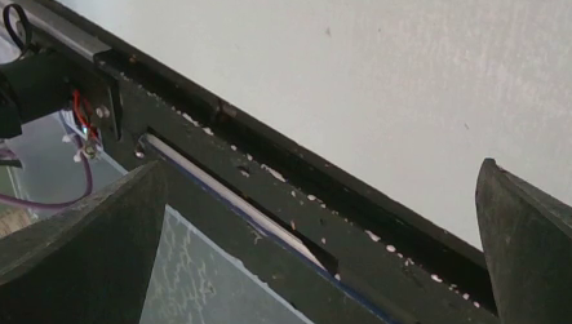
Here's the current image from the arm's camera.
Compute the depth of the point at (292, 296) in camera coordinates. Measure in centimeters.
45.2 cm or so.
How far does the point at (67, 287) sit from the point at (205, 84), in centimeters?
My estimate is 33.7 cm.
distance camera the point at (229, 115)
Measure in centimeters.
Looks like 43.5 cm.
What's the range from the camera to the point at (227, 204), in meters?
Maybe 0.467 m.
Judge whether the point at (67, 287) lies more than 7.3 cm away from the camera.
yes
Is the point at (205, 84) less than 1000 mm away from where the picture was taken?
yes
